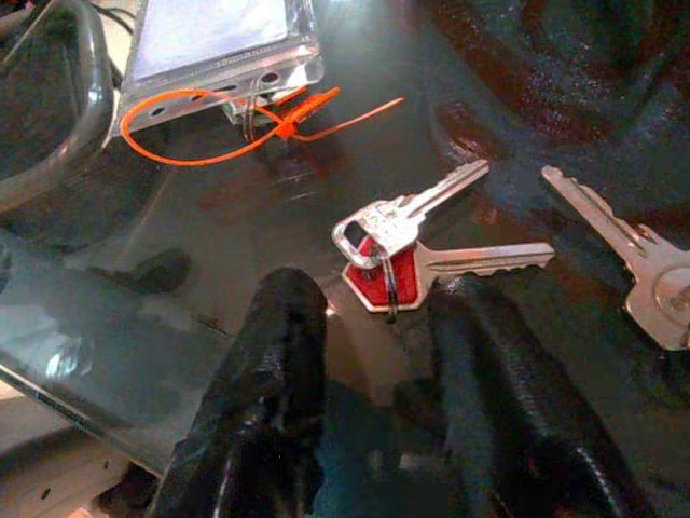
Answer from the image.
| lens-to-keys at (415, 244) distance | 0.111 m |
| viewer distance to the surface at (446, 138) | 0.133 m |
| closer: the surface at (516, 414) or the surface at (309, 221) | the surface at (516, 414) |
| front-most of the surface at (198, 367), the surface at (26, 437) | the surface at (198, 367) |
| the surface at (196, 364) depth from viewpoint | 0.123 m |
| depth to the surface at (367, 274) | 0.111 m |
